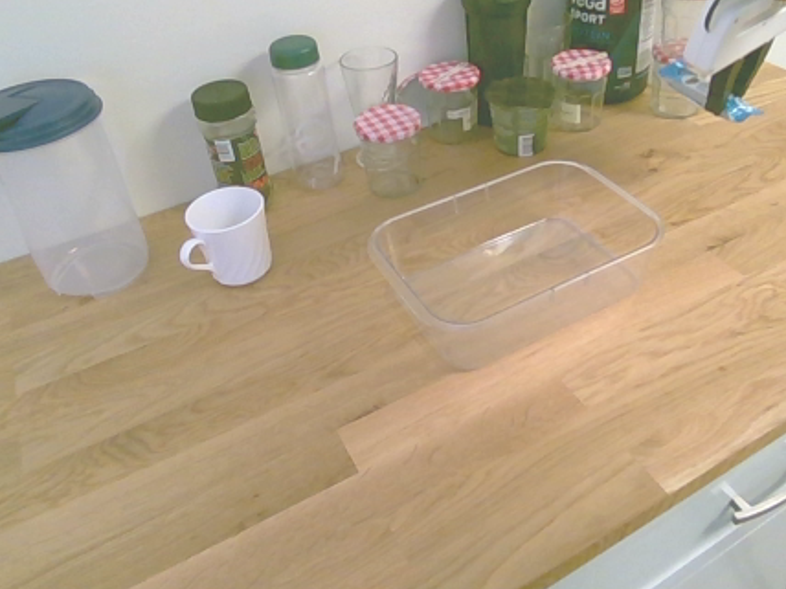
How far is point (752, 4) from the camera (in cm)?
66.1
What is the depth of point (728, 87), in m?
0.770
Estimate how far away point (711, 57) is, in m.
0.681
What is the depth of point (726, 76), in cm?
76.3
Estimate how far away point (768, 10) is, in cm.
69.7
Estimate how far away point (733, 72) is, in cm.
75.2
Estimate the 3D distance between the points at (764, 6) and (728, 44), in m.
0.050
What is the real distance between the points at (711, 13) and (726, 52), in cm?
5.3
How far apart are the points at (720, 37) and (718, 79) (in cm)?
11.8
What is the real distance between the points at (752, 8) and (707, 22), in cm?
4.4
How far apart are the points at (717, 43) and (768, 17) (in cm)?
7.8
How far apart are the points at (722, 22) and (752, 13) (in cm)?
3.7
